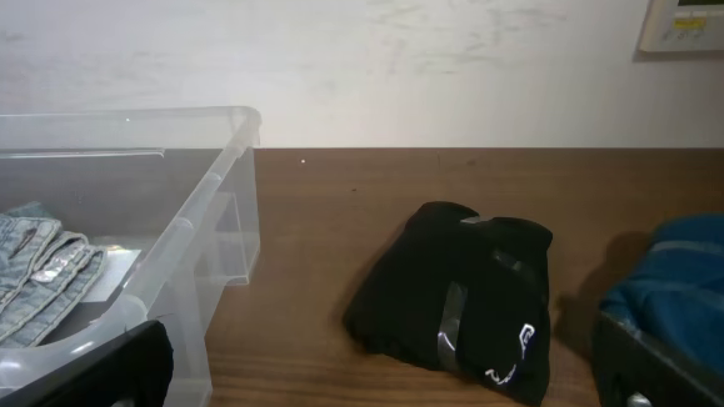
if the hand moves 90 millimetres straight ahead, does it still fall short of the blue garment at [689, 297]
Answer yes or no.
yes
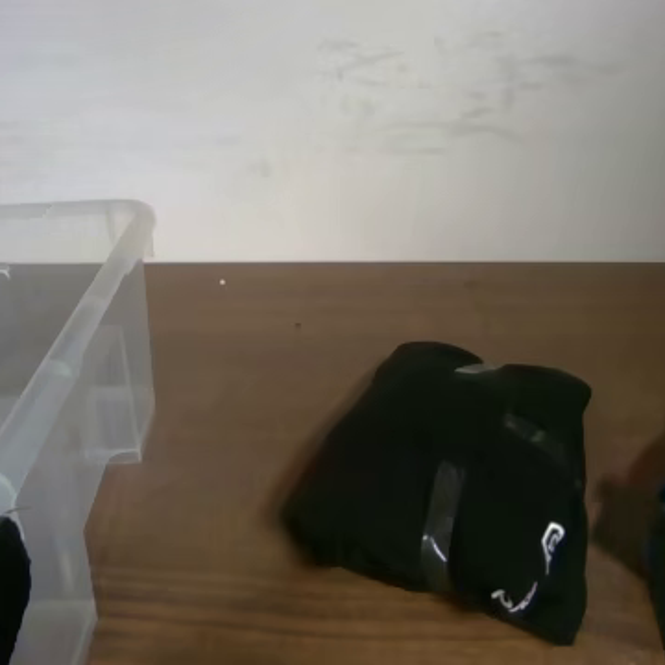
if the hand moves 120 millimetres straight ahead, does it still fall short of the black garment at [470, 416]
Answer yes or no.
yes
